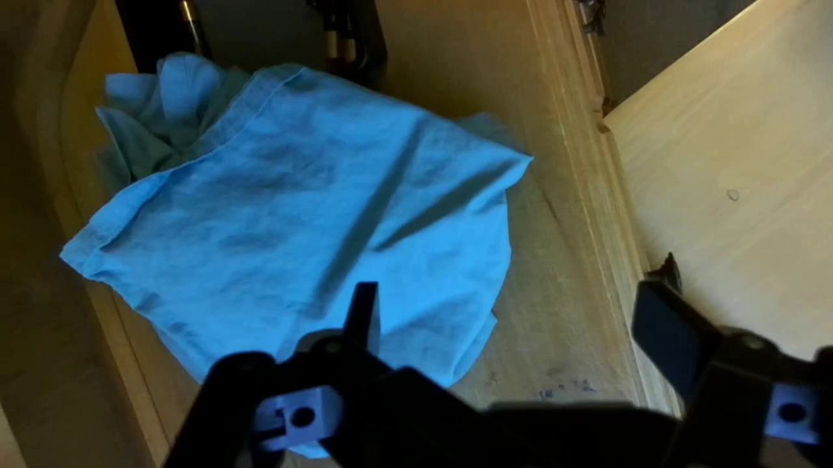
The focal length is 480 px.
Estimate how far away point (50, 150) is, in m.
0.437
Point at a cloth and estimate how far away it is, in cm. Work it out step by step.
Location: (310, 189)
Edge pixels: (120, 190), (499, 288)
Apparent size = √((499 − 120)² + (288 − 190)²) = 391 px
Physical size ≈ 20.7 cm
Depth = focal length × physical size / apparent size = 480 × 20.7 / 391 = 25.4 cm
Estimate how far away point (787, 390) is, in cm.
10.9
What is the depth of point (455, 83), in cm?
27.6
